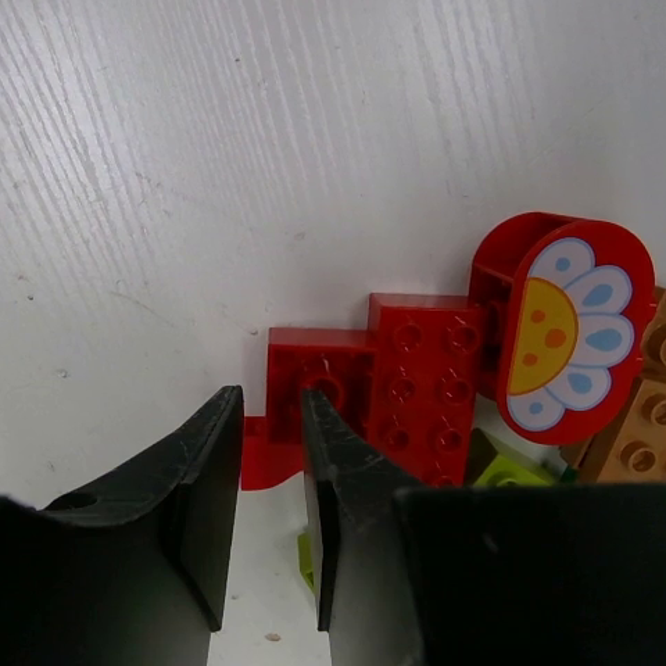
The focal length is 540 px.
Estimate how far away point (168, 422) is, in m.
0.181
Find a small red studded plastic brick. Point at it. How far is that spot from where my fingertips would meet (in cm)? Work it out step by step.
Where the fingertips would meet: pixel (268, 399), depth ≈ 14.9 cm
Small red studded plastic brick: pixel (429, 336), depth ≈ 15.4 cm
Ahead = object depth - fingertip depth = 15.4 - 14.9 = 0.5 cm
Right of the fingertips ≈ 4.5 cm
Down from the fingertips ≈ -1.7 cm
Total distance = √(ahead² + right² + down²) = √(0.5² + 4.5² + (-1.7)²) = 4.8 cm
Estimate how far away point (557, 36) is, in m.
0.150
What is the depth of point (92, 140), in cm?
15.5
